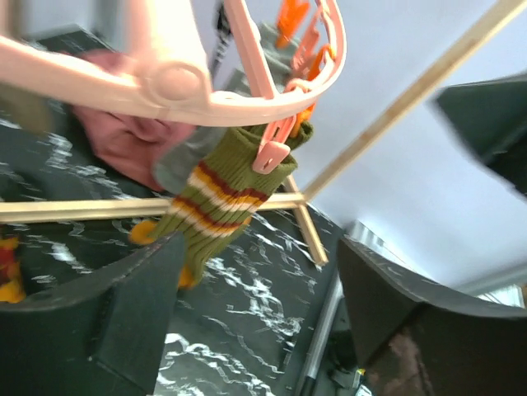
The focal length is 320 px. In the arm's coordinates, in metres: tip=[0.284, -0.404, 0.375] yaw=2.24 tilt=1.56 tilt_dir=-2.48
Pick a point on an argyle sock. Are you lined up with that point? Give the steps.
Argyle sock: pixel (224, 191)
Where the gripper would land if lowered straight down: (133, 378)
Error right in the image ≈ 0.006 m
Error up in the image ≈ 0.099 m
Image right, in the arm's axes = (cos(yaw), sin(yaw)) = (cos(2.24), sin(2.24)) = (-0.620, 0.784)
Image up, in the arm's axes = (-sin(yaw), cos(yaw)) = (-0.784, -0.620)
Move = error right * image right + error up * image up = 0.006 * (-0.620, 0.784) + 0.099 * (-0.784, -0.620) = (-0.081, -0.057) m
Target = tip + move = (0.284, -0.404) + (-0.081, -0.057) = (0.203, -0.461) m
Distance to move = sqrt((-0.081)^2 + (-0.057)^2) = 0.099 m
Lined up (within 0.02 m)? 0.099 >= 0.02, so no
